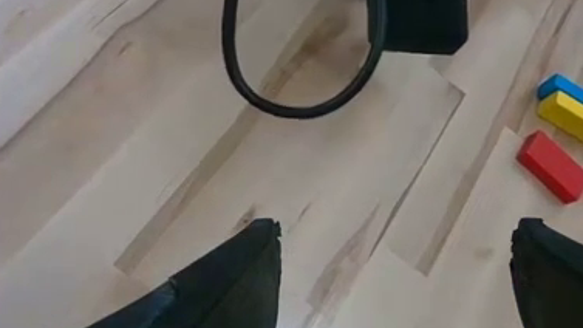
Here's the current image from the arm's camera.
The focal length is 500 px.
Measured along the approach axis, the fingertips are short of the red block seen at [542, 155] by 0.296 m.
The red block seen at [542, 155] lies to the gripper's right.
Measured along the approach axis, the fingertips are short of the yellow block seen at [562, 110] by 0.326 m.
